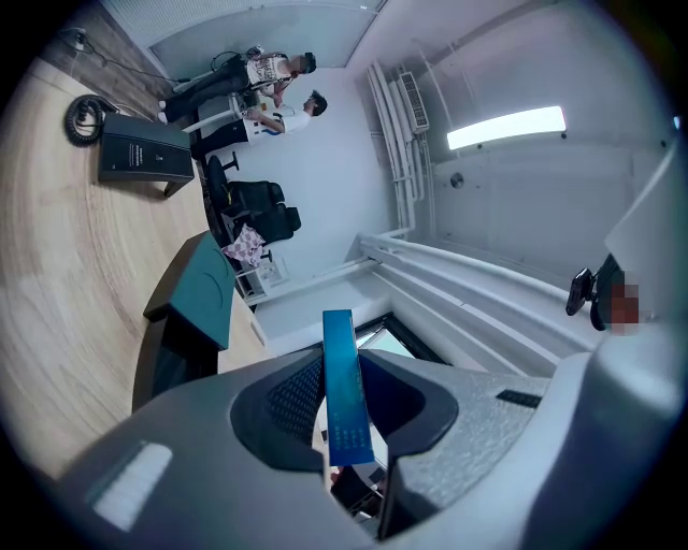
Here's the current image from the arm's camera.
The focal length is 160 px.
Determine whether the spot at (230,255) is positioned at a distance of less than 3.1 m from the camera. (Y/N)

Y

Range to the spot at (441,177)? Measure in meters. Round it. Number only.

2.08

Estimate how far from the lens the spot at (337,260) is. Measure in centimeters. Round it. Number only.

272

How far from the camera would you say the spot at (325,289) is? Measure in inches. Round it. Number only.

93

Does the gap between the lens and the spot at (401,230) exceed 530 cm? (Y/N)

N

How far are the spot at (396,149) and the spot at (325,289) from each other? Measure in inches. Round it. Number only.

94

